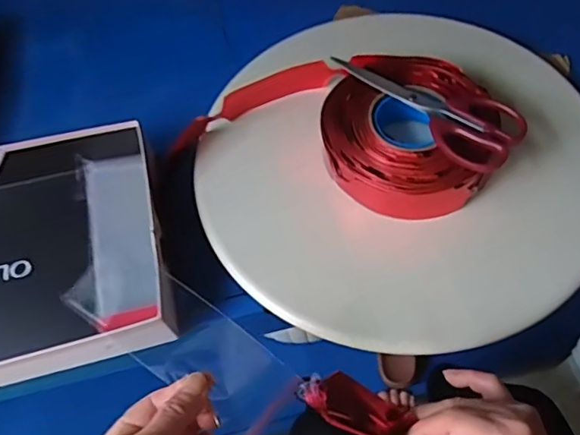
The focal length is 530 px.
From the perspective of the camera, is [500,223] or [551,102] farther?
[551,102]

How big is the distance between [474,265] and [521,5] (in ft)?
2.33

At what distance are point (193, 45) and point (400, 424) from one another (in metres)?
0.65

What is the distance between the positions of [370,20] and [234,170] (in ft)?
0.83

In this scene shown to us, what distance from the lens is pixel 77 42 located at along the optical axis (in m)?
0.72

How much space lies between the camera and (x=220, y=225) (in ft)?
1.66

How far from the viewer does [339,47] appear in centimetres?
62.0

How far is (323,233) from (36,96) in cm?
38.2

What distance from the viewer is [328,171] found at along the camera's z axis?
1.690 ft

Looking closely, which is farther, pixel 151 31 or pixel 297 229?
pixel 151 31

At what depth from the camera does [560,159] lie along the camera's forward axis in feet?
1.66

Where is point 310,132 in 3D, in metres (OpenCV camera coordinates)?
(0.023, -0.084, 0.535)

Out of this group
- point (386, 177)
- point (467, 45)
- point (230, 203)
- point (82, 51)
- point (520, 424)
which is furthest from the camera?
point (82, 51)

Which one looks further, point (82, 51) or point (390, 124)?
point (82, 51)

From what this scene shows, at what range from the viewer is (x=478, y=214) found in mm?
494

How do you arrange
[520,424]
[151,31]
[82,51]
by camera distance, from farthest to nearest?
[151,31] > [82,51] > [520,424]

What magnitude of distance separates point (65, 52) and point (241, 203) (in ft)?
1.12

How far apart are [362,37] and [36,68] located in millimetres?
381

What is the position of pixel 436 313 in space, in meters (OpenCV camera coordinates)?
(0.134, 0.087, 0.463)

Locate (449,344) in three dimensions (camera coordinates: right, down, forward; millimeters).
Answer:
(139, 110, 438)

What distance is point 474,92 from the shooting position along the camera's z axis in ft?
1.68

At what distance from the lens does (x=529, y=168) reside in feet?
1.65

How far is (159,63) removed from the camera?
76.8cm
